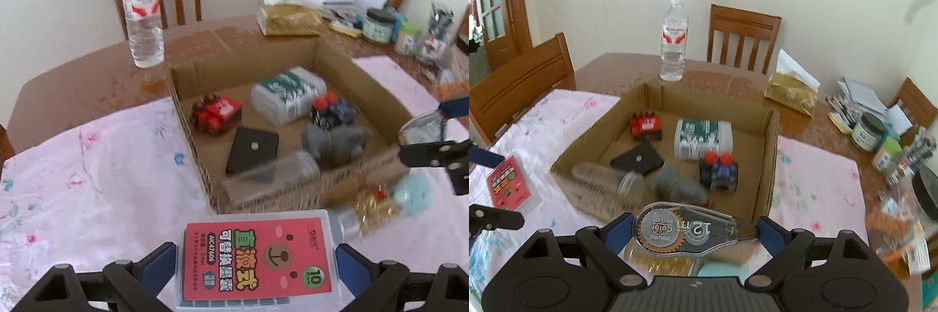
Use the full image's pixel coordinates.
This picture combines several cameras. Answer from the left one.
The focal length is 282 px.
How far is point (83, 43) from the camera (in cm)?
98.2
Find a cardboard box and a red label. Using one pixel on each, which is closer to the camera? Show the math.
Cardboard box: at (361, 75), depth ≈ 35.2 cm
Red label: at (258, 261), depth ≈ 14.0 cm
Compare the depths: 14.0 < 35.2
Answer: red label
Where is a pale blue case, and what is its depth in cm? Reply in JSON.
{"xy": [413, 193], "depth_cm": 29.3}
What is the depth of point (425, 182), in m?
0.305
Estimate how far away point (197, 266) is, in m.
0.138
